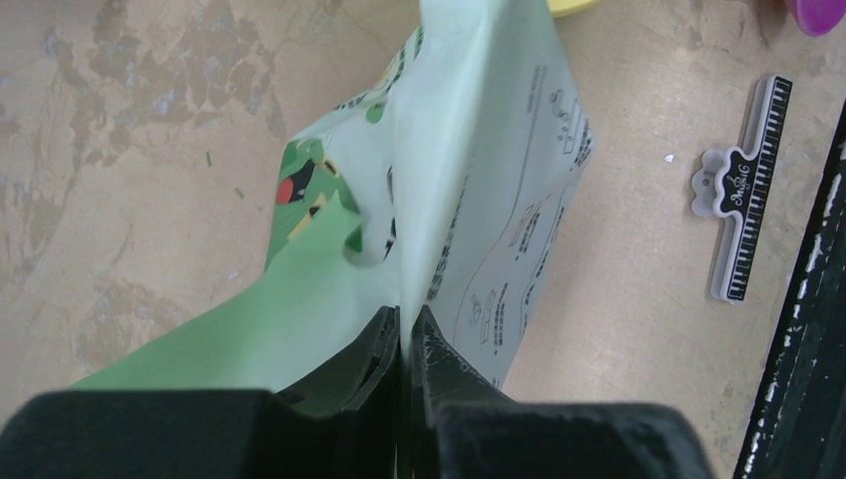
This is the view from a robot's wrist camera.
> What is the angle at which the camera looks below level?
84°
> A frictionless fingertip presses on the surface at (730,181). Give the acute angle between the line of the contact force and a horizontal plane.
68°
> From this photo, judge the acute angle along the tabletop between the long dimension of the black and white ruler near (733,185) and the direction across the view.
79°
